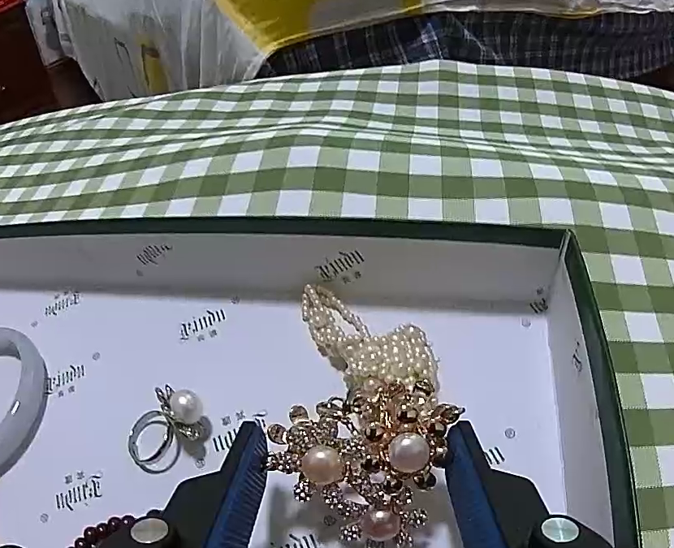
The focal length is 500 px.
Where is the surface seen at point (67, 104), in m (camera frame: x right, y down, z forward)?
(-1.085, -0.700, 1.733)

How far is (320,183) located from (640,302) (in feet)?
0.48

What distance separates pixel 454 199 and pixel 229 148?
0.12m

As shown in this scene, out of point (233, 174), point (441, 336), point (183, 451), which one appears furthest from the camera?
point (233, 174)

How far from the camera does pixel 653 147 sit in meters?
0.28

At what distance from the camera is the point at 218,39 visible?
395 millimetres

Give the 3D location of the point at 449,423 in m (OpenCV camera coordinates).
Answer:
(0.028, 0.037, 0.118)

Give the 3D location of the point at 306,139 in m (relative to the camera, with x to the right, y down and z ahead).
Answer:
(-0.015, -0.068, 0.245)

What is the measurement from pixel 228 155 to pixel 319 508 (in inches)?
7.12

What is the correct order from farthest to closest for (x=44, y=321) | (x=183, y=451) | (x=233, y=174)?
1. (x=233, y=174)
2. (x=44, y=321)
3. (x=183, y=451)

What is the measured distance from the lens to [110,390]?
0.16 meters

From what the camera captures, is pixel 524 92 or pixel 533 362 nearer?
pixel 533 362

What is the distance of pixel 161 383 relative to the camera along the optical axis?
0.16 m

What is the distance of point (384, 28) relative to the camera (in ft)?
1.54

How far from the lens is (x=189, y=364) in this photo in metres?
0.17

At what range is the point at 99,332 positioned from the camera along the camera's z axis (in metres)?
0.18

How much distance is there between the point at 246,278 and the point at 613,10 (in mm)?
786

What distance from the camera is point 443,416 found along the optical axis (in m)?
0.12

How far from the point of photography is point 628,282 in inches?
7.02

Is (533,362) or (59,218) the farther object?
(59,218)

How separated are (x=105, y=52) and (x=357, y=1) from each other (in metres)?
0.63

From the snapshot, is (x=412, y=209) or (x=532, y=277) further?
(x=412, y=209)

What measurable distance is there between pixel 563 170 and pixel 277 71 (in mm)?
281
